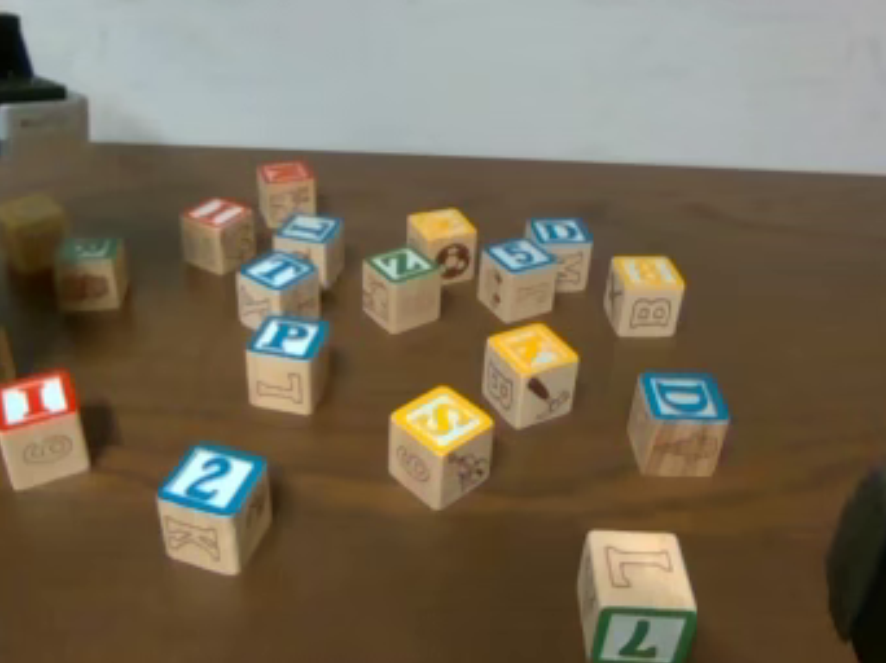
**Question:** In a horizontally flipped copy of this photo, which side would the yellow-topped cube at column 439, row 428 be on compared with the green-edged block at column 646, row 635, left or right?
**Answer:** right

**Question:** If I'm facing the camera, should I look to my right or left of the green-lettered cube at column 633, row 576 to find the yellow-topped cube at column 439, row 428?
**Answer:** right

